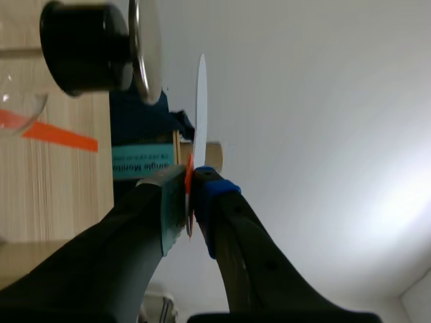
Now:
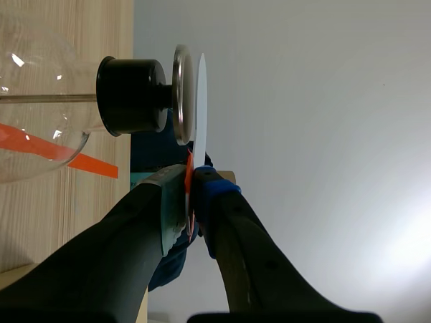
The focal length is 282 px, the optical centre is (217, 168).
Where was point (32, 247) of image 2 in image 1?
[4, 225]
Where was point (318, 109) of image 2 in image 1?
[305, 76]
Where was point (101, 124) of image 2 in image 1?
[55, 84]
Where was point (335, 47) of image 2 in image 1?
[322, 9]
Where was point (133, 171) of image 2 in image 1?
[114, 145]
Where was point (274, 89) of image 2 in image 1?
[259, 55]
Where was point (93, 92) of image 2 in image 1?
[38, 45]
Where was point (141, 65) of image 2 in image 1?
[93, 10]
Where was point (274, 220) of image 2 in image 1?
[262, 190]
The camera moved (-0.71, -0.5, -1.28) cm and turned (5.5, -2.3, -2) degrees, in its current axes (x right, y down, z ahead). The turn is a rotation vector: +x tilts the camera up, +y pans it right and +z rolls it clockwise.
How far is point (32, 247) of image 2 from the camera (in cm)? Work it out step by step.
In image 1: (4, 225)
Lens distortion: too large to triangulate
Estimated depth ≈ 25.5 cm
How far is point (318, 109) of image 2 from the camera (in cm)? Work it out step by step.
In image 1: (305, 76)
Lens distortion: small
Corrected for the turn = (305, 76) rotated by (-5.5, 2.3, 2) degrees = (318, 107)
Shift in y = 107 - 109 = -2 px, too small to triangulate
Estimated depth ≈ 100.8 cm
